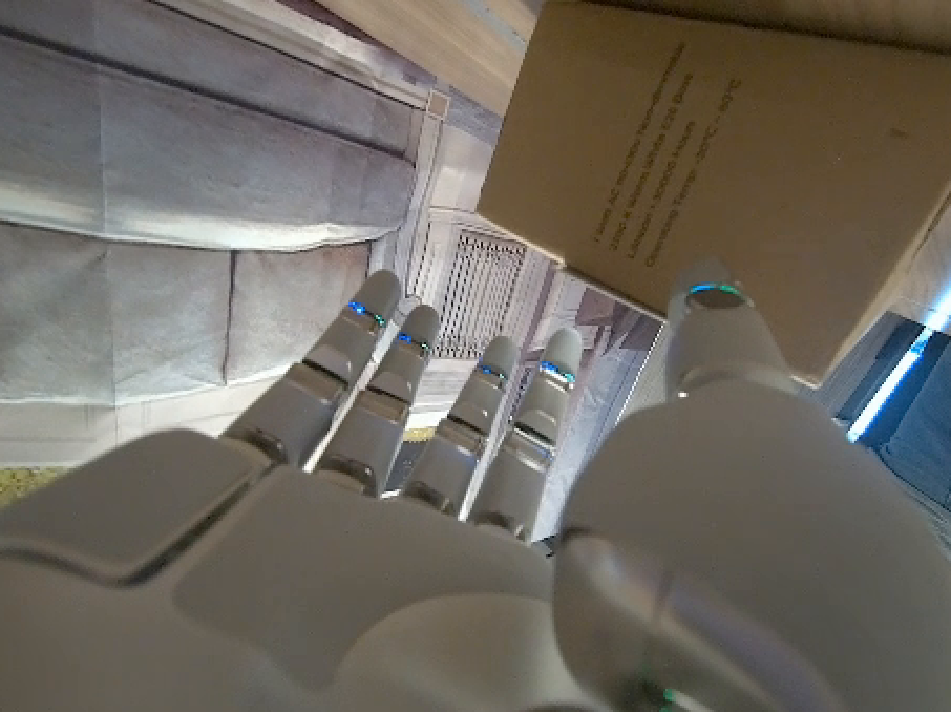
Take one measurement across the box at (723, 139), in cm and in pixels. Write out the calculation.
True span ~ 15.1 cm
Opposite edges: (527, 52), (927, 230)
Apparent span = sqrt((927 - 527)**2 + (230 - 52)**2) = 438 px
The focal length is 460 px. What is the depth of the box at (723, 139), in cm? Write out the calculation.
Depth = focal length * true span / apparent span = 460 * 15.1 / 438 = 15.9 cm
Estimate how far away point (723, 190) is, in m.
0.153
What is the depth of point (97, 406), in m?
0.448
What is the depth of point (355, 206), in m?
0.539
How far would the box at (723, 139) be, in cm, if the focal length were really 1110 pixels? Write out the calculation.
Depth = focal length * true span / apparent span = 1110 * 15.1 / 438 = 38.3 cm
